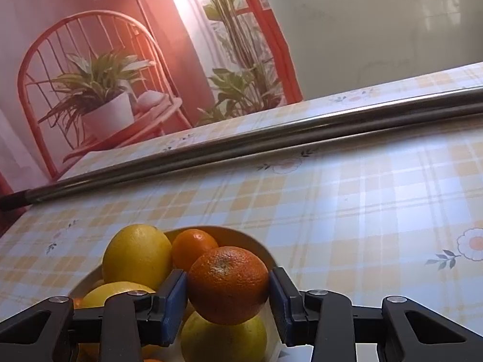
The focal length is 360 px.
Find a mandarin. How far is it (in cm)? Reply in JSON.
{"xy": [227, 282], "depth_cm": 12.9}
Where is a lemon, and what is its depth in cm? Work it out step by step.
Pixel: (136, 254)
Endpoints: (105, 251), (171, 259)
Apparent size = √((171 − 105)² + (259 − 251)²) = 66 px
Real size ≈ 5.0 cm
Depth = focal length × real size ÷ apparent size = 360 × 5.0 ÷ 66 = 27.3 cm
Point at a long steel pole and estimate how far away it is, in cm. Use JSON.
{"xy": [163, 163], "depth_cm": 46.7}
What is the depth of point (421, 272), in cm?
19.8
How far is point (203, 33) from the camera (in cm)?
101.3
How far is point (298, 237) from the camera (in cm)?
27.7
